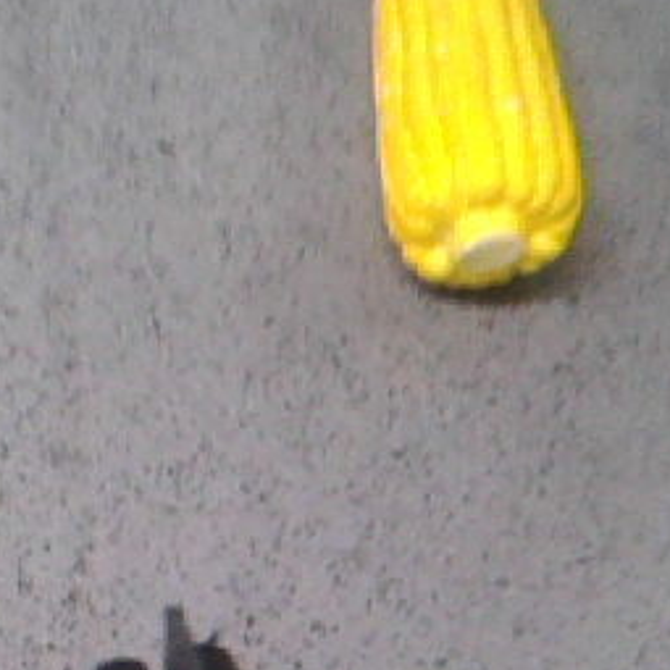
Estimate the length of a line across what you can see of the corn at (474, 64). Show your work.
True size ≈ 4.7 cm
Endpoints: (375, 76), (553, 56)
Size in the image = √((553 − 375)² + (76 − 56)²) = 179 px
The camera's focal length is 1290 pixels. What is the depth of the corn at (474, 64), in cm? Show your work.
Depth = focal length × true size ÷ size in the image = 1290 × 4.7 ÷ 179 = 33.9 cm
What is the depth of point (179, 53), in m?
0.41
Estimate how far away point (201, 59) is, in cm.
41.1
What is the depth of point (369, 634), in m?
0.29
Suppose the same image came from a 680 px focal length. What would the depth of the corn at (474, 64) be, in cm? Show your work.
Depth = focal length × true size ÷ size in the image = 680 × 4.7 ÷ 179 = 17.9 cm
